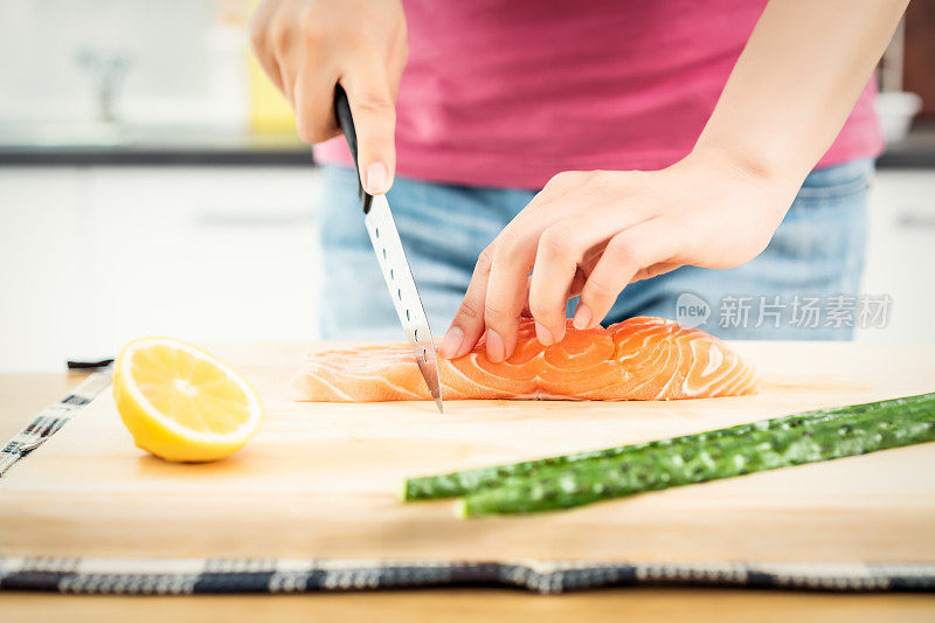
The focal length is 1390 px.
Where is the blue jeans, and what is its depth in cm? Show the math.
Location: (680, 296)
Edges: (325, 254), (858, 268)
Span in the image = √((858 - 325)² + (268 - 254)²) = 533 px
Actual span ≈ 32.8 cm
Distance from the camera = focal length · actual span / span in the image = 1390 · 32.8 / 533 = 85.5 cm
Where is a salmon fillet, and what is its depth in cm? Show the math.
Location: (541, 369)
Edges: (292, 380), (752, 366)
Span in the image = √((752 - 292)² + (380 - 366)²) = 460 px
Actual span ≈ 24.1 cm
Distance from the camera = focal length · actual span / span in the image = 1390 · 24.1 / 460 = 72.8 cm
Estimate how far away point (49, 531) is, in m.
0.595
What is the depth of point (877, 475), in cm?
62.1
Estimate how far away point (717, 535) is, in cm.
58.8
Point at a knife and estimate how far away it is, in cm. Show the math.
Location: (393, 262)
Edges: (334, 89), (442, 412)
Span in the image = √((442 - 334)² + (412 - 89)²) = 341 px
Actual span ≈ 17.7 cm
Distance from the camera = focal length · actual span / span in the image = 1390 · 17.7 / 341 = 72.1 cm
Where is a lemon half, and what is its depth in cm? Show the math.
Location: (184, 401)
Edges: (115, 366), (253, 435)
Span in the image = √((253 - 115)² + (435 - 366)²) = 154 px
Actual span ≈ 7.1 cm
Distance from the camera = focal length · actual span / span in the image = 1390 · 7.1 / 154 = 64.1 cm
